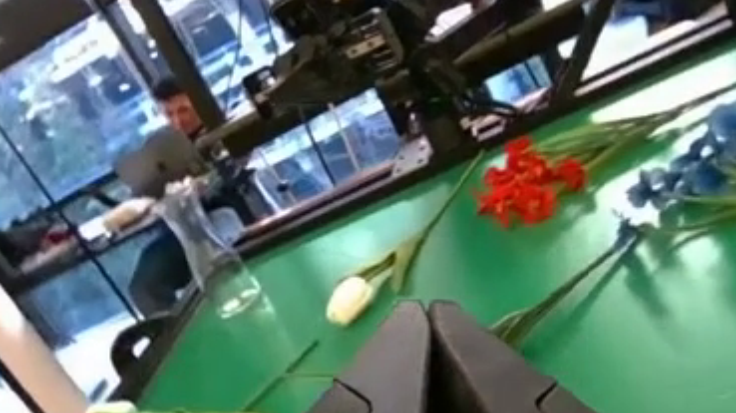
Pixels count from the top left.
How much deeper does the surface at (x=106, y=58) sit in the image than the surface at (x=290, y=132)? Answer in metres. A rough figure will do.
roughly 2.2 m
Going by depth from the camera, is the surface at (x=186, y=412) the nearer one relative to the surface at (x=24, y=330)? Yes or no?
yes
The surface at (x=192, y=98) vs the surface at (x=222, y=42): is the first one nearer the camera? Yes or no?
yes
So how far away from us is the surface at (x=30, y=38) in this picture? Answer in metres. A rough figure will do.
roughly 3.4 m
